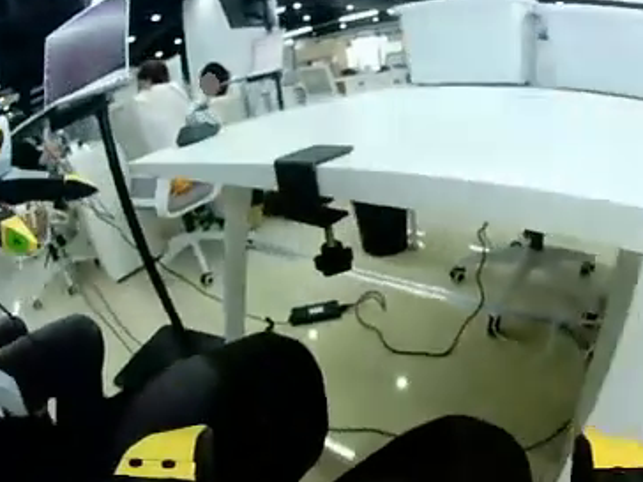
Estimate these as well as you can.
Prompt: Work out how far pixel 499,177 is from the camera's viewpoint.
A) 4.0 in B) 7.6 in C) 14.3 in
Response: B

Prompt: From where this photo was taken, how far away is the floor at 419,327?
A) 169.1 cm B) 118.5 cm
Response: B

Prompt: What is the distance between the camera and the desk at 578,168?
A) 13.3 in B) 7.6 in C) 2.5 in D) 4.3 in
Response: B

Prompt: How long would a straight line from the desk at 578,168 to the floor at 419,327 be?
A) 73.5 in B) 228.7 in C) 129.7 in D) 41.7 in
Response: D

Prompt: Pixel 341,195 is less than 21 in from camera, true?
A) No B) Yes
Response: B

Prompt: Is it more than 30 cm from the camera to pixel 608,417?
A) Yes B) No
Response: B

